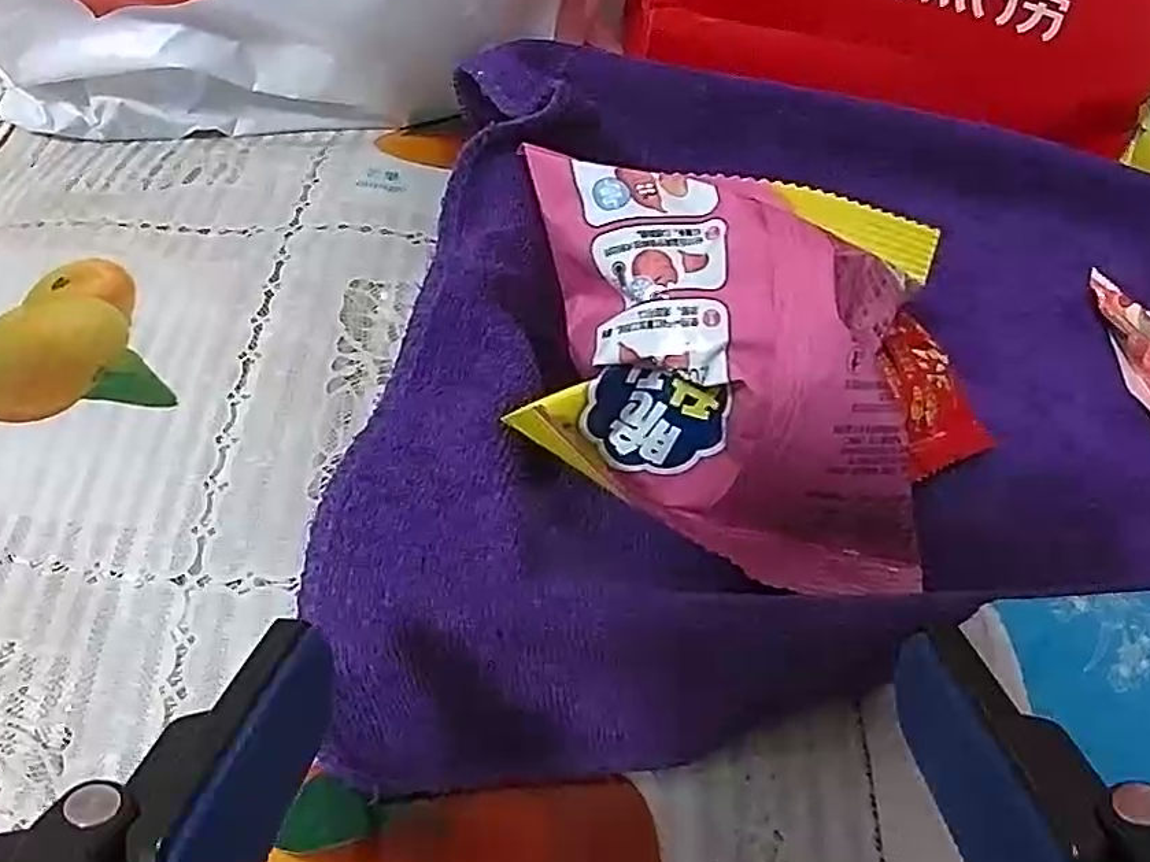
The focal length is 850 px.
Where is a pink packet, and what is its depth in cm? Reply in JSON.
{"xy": [695, 288], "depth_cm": 15.5}
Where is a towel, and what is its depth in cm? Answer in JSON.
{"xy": [511, 621], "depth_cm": 13.7}
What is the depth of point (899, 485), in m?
0.17
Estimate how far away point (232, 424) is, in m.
0.20
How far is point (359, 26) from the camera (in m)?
0.25
